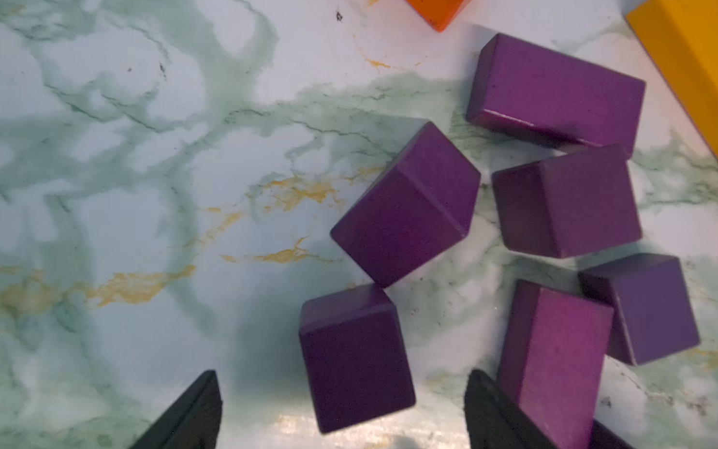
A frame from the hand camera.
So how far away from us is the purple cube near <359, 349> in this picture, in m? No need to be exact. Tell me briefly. Looks like 0.10 meters.
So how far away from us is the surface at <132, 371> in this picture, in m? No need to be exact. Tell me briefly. Looks like 0.12 meters.
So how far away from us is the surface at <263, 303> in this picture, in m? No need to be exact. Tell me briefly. Looks like 0.12 meters.
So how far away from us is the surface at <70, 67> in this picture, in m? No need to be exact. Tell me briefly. Looks like 0.11 meters.
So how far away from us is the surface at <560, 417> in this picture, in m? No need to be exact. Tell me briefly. Looks like 0.12 meters.
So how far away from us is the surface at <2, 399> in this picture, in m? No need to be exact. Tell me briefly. Looks like 0.11 meters.
